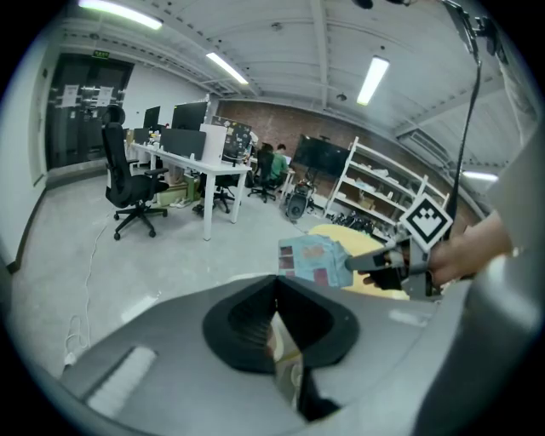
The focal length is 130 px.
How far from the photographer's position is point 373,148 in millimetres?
2696

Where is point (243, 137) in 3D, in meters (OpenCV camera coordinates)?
(-0.284, -0.682, 1.077)

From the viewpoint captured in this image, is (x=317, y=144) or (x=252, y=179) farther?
(x=252, y=179)

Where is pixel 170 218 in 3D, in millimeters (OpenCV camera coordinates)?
(-1256, 91, 1316)

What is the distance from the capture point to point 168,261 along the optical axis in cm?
86.0

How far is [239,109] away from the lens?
3.491 m

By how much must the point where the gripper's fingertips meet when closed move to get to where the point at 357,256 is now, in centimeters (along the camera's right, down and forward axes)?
(14.4, 3.0, 9.3)

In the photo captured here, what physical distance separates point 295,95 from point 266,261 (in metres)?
4.126

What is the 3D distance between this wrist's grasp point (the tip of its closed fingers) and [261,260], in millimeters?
1235

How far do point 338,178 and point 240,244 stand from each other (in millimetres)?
2899

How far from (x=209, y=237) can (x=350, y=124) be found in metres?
4.026

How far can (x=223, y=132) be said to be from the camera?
88.6cm

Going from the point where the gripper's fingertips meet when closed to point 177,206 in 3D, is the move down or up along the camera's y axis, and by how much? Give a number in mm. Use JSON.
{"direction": "up", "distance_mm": 117}

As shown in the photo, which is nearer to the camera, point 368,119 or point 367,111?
point 367,111

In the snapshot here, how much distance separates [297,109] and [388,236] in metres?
4.285

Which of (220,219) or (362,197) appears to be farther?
(362,197)

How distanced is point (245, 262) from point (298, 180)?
9.349 feet

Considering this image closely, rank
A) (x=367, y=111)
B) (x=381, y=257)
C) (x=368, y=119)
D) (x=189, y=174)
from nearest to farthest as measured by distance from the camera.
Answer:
(x=381, y=257) → (x=189, y=174) → (x=367, y=111) → (x=368, y=119)

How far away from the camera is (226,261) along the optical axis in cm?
109.5

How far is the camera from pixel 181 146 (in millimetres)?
967

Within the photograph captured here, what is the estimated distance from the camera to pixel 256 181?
267.3cm

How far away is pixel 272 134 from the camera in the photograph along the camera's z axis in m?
3.440

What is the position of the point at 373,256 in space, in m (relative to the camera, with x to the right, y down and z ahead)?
(0.164, 0.076, 0.174)

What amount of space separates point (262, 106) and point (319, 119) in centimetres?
176.7

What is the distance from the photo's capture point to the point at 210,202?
1082 millimetres

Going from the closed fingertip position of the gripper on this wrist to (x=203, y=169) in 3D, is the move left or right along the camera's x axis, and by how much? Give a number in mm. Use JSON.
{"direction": "left", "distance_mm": 587}

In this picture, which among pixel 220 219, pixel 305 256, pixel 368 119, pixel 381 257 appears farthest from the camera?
pixel 368 119
